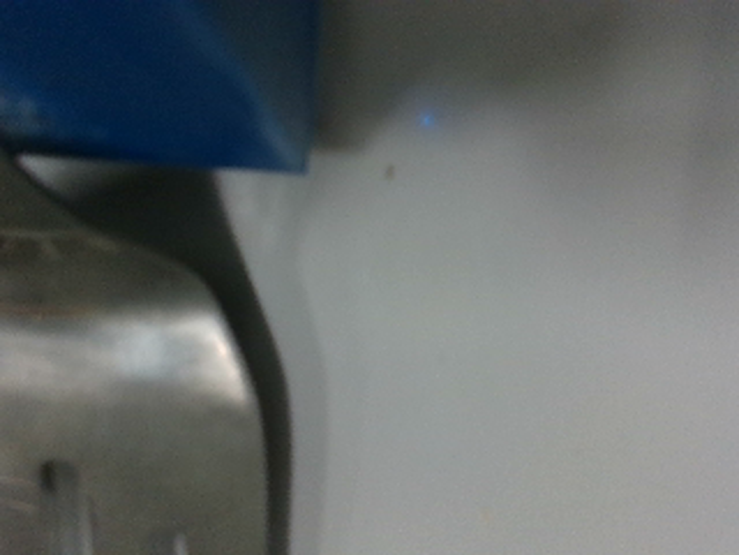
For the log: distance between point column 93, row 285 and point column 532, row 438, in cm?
Somewhere around 5.0 cm.
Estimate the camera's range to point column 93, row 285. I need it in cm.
Its depth is about 7.4 cm.
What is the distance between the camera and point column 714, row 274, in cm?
7.2 cm.
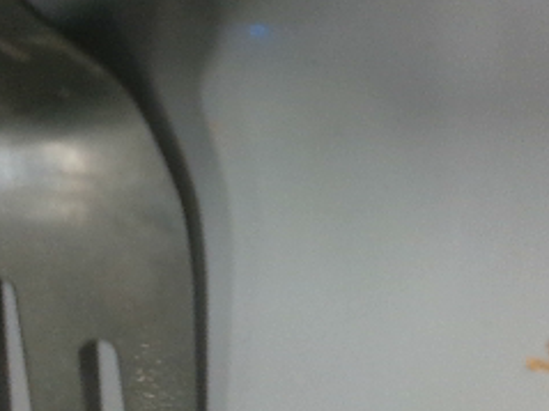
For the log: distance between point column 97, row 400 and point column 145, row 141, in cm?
Somewhere around 3.1 cm.
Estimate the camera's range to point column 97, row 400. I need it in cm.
Its depth is about 8.2 cm.
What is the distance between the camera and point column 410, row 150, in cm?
7.8 cm.
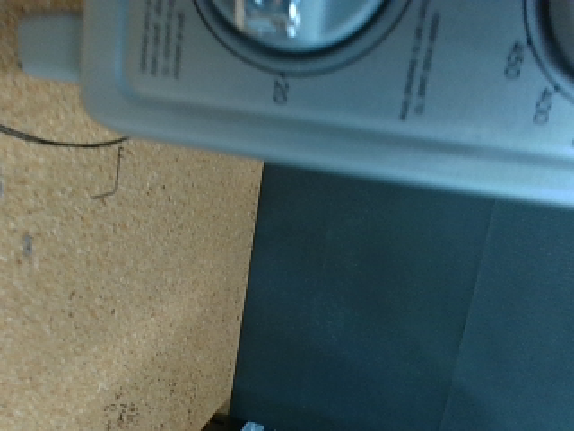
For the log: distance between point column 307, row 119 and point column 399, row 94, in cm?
Somewhere around 1.7 cm.
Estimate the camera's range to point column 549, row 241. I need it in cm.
Its depth is about 42.3 cm.
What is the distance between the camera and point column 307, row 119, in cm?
10.4 cm.
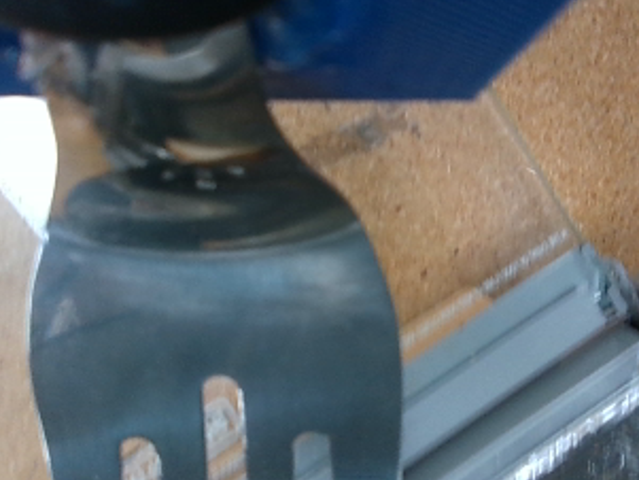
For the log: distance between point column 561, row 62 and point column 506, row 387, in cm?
Somewhere around 13.1 cm.
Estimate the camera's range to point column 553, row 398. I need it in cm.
Its depth is about 18.2 cm.
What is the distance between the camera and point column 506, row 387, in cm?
18.7 cm.
